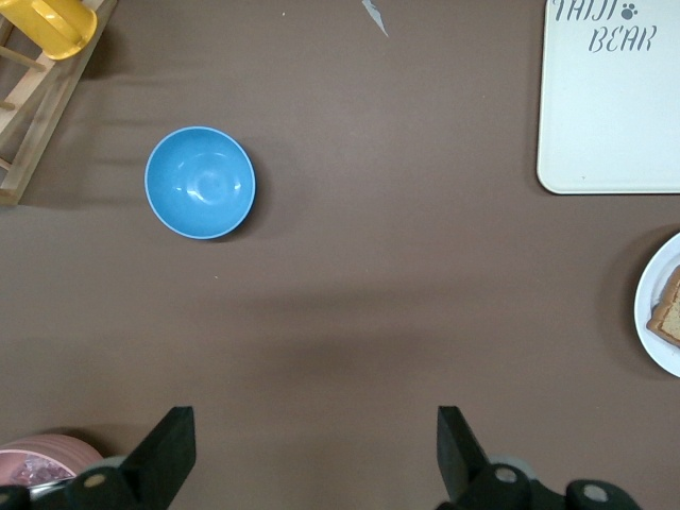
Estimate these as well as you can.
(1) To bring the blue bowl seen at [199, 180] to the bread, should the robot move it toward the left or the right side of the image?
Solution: right
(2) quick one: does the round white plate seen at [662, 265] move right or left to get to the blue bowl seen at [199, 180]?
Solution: left
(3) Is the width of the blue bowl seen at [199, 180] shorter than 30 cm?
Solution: yes
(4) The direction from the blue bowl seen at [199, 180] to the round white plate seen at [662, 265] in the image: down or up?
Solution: down
